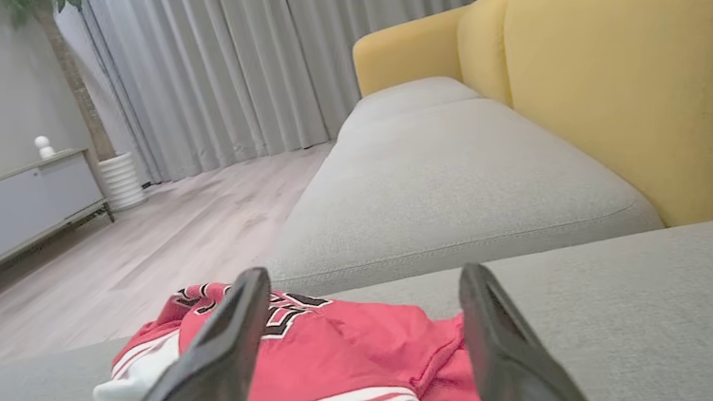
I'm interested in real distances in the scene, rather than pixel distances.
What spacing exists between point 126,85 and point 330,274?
3.759m

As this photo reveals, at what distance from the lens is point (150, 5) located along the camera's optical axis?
3.590 m

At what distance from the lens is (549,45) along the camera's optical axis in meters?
1.019

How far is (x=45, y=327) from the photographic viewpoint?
1.581m

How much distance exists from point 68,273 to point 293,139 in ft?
6.623

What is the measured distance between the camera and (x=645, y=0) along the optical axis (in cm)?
58.9

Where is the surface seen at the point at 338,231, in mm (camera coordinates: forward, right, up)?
(674, -25, -45)

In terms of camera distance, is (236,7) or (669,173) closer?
(669,173)

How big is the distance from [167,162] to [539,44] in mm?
3448

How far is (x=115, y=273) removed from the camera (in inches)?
77.21

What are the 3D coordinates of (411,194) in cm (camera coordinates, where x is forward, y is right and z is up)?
(71.0, 8.2, 0.8)

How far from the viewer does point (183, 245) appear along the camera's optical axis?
2060 millimetres

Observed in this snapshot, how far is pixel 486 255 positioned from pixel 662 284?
245 mm

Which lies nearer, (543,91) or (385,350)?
(385,350)

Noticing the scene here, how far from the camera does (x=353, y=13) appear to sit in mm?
3478

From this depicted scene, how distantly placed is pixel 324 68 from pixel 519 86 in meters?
2.429

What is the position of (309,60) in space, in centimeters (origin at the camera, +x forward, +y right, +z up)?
(359.7, -35.1, 103.7)

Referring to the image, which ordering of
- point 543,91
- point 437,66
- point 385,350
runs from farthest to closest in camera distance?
point 437,66
point 543,91
point 385,350

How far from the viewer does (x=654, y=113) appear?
59.6 centimetres

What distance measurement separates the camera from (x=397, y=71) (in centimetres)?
271.0

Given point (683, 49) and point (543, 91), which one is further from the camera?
point (543, 91)

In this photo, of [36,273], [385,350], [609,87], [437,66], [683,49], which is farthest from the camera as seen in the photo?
[437,66]

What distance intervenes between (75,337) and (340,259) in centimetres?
123.7
